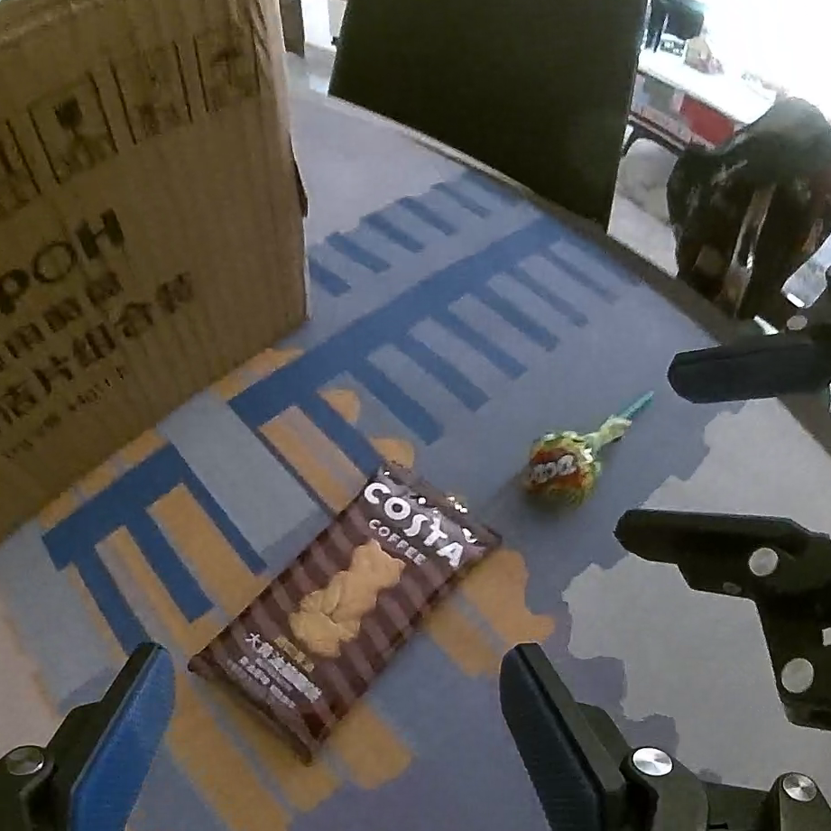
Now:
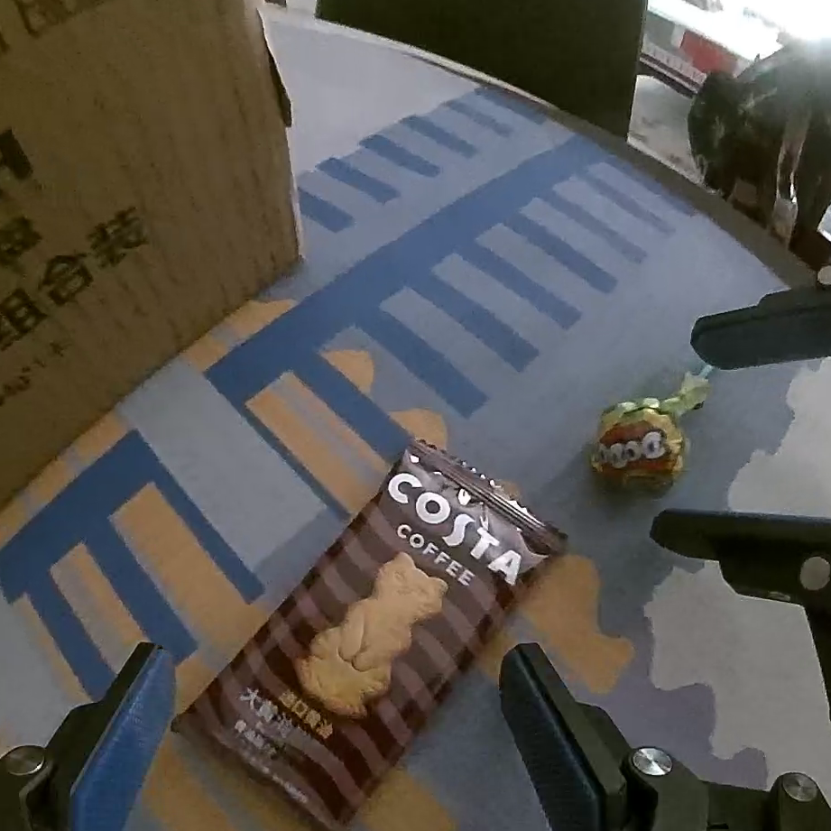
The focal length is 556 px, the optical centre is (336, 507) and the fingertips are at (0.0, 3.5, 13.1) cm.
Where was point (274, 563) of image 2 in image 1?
[275, 548]
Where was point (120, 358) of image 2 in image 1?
[165, 386]
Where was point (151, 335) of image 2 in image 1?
[190, 370]
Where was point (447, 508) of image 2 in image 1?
[408, 509]
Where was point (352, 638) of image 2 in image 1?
[332, 598]
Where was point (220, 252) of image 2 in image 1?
[248, 310]
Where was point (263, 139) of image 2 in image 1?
[286, 228]
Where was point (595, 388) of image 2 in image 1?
[533, 426]
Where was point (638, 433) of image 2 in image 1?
[555, 456]
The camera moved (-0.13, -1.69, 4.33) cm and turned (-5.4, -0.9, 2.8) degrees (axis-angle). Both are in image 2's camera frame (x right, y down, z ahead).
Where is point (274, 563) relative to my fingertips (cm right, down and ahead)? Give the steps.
Same point in image 1: (275, 548)
Lens distortion: small
Without the rotation = (275, 548) rotated by (5.4, 0.9, -2.8) degrees = (285, 498)
Disparity in y = 498 - 563 = -65 px
Pixels from centre = 498 - 507 = -9 px
Depth = (focal length × move down - pixels from centre × move ahead) / disparity = (556 × (-1.69) - (-9) × 4.33) / (-65) = (-939.64 - (-38.97)) / (-65) = -900.67 / (-65) = 13.9 cm
Right of the camera = (x - centre x) × depth / focal length = (274 - 336) × 13.9 / 556 = -1.6 cm
Down from the camera = (y - centre y) × depth / focal length = (563 - 507) × 13.9 / 556 = 1.4 cm
Offset = (right, down, depth) - fingertips = (-1.6, 1.4, 13.9) - (0.0, 3.5, 13.1) = (-1.6, -2.1, 0.8) cm
If I closed now, would that point be between the fingertips? maybe
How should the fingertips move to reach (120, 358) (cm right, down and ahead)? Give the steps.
Same point in image 1: (165, 386)
Lens distortion: too large to triangulate
Estimated depth ≈ 13.9 cm
Right of the camera ≈ -5.9 cm
Down from the camera ≈ -4.1 cm
Offset = (right, down, depth) - fingertips = (-5.9, -4.1, 13.9) - (0.0, 3.5, 13.1) = (-5.9, -7.6, 0.8) cm
If I closed now, would that point be between the fingertips? no
